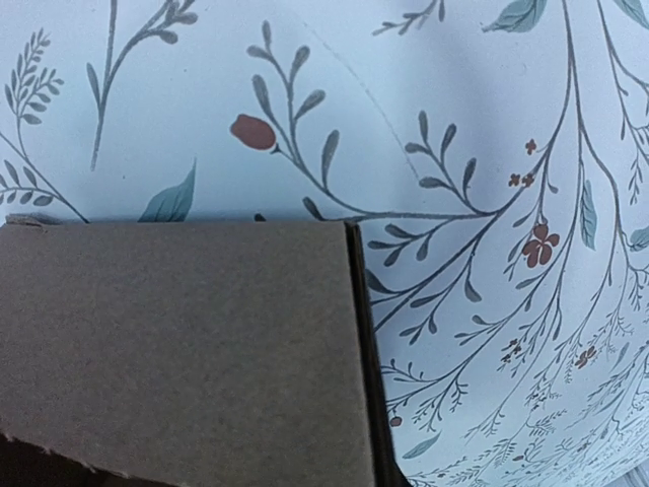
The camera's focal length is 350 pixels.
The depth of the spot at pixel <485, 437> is 15.3 cm.
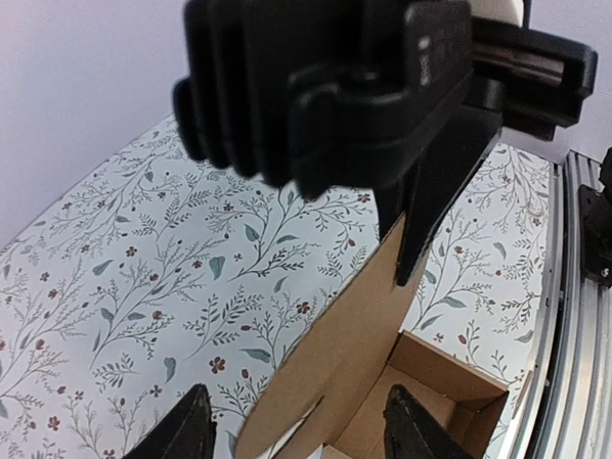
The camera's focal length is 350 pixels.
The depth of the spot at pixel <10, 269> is 39.6 cm.
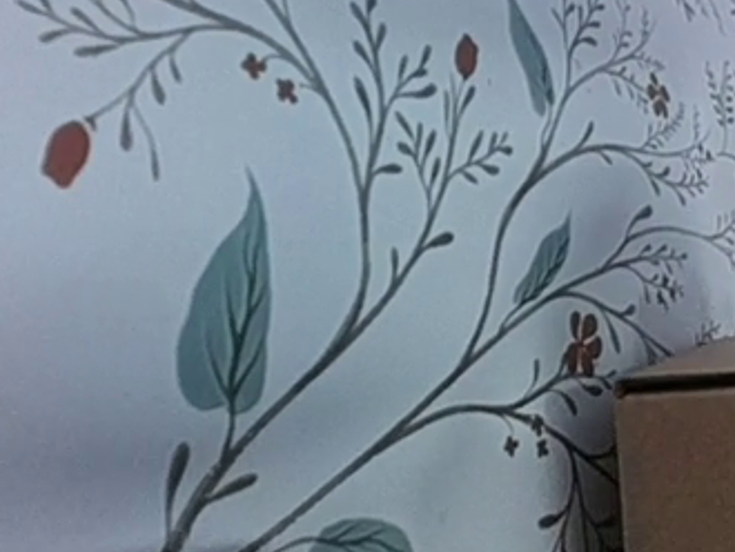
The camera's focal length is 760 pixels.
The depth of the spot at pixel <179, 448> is 9.3 cm.
